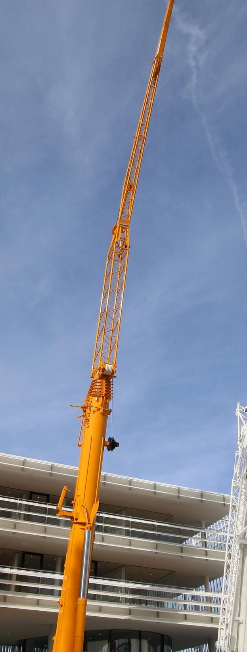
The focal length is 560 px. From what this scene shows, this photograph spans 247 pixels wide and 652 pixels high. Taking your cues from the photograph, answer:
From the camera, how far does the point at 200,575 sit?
114 feet

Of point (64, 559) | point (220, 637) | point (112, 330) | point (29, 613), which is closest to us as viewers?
point (220, 637)

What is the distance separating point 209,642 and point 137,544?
32.1 feet

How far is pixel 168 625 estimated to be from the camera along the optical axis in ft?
97.0

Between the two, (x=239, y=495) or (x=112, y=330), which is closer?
(x=239, y=495)

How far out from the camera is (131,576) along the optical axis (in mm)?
34714

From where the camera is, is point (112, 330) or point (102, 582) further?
point (102, 582)

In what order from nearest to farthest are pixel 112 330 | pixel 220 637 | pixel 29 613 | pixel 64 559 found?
pixel 220 637
pixel 112 330
pixel 29 613
pixel 64 559

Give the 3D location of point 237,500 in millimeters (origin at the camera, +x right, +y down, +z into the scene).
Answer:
(3764, 5765, 18022)

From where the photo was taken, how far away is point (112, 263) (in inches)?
947

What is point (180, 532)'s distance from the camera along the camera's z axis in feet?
116

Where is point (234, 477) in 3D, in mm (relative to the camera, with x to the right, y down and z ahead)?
(3722, 5107, 18394)

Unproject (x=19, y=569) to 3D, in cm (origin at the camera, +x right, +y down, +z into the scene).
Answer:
(-540, 1261, 2829)

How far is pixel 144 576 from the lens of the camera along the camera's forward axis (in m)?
34.8

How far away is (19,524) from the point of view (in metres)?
28.8

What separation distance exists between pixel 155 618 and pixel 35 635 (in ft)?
29.9

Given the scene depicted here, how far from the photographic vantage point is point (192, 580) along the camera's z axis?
3637 centimetres

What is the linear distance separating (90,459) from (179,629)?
19.2 meters

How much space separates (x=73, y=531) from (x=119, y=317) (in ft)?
30.8

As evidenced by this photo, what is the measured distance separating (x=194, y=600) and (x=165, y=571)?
2457 mm

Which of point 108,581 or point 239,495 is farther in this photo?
point 108,581

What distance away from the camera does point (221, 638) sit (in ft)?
51.8

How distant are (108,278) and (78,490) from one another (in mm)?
9936
